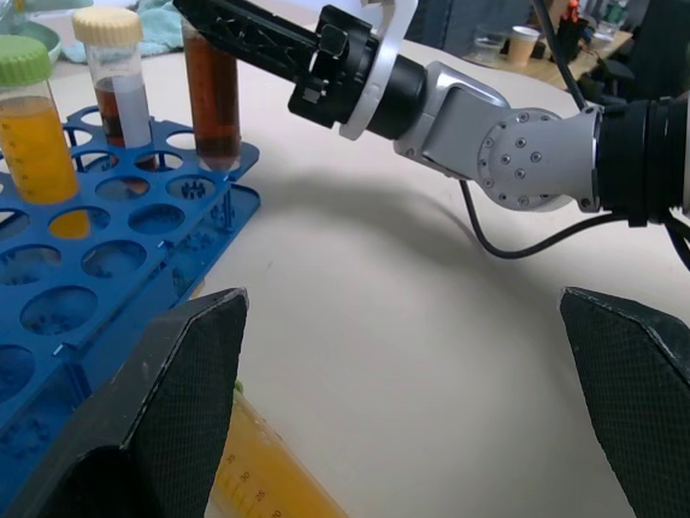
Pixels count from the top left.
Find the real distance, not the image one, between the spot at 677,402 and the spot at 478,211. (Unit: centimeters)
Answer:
30.9 cm.
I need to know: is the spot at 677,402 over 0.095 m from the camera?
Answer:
No.
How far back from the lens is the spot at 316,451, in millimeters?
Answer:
201 mm.
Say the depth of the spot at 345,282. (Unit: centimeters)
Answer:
28.6 cm.
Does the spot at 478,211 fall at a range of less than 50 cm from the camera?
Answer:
Yes.
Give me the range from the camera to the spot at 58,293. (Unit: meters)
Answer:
0.204 m.
